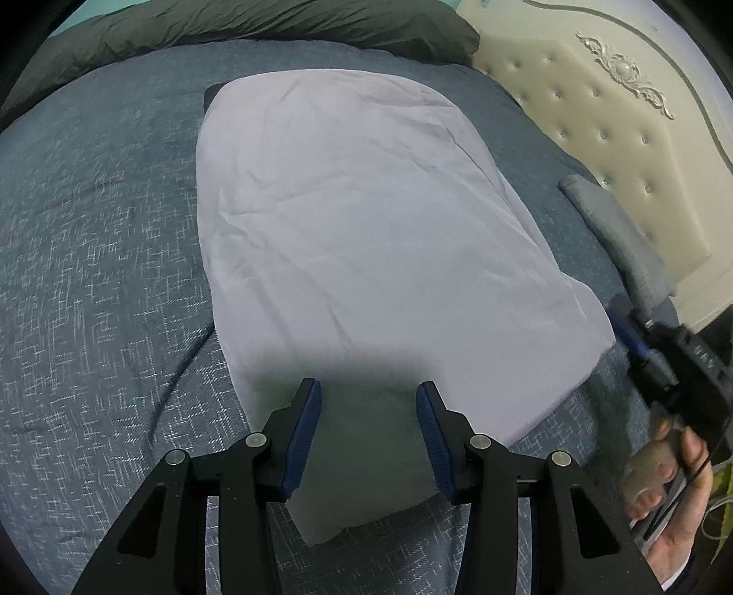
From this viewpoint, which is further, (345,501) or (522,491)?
(345,501)

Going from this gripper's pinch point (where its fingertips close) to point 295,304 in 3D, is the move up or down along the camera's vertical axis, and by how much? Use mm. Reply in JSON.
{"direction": "up", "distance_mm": 39}

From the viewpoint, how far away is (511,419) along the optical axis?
137mm

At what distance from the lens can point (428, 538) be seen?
113 mm

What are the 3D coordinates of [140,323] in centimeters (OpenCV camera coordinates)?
(-11.9, 0.6, 11.5)

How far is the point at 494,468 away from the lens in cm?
6.0

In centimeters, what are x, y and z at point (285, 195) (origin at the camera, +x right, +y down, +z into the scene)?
(-5.1, -7.4, 16.3)

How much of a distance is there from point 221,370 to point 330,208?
0.368ft

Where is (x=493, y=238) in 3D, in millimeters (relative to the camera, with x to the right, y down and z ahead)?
(89, -52, 180)

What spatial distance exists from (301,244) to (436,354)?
0.09 m

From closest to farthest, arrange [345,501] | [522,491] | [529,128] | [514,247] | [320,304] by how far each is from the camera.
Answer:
[522,491]
[345,501]
[320,304]
[514,247]
[529,128]

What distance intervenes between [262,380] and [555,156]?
0.71m

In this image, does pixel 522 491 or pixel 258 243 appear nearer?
pixel 522 491

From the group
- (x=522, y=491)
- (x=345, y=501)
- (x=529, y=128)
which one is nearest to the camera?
(x=522, y=491)

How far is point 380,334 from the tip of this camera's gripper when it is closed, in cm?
2.8

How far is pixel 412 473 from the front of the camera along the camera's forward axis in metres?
0.12

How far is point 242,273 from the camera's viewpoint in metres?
0.14

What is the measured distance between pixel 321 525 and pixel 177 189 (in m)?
0.23

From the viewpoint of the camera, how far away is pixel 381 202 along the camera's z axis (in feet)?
0.57

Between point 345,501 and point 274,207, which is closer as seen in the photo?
point 345,501

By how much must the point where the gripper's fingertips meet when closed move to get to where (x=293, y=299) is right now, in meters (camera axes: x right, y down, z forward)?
(-0.036, -0.042, 0.009)

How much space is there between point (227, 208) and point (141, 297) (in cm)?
7.6

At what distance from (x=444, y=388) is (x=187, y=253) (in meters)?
0.16

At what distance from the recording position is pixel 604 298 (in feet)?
0.89

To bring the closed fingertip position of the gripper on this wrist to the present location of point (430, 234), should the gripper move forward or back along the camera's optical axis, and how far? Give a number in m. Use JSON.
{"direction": "forward", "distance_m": 0.041}

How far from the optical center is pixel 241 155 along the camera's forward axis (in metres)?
0.17

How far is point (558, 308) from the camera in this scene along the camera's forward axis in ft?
0.55
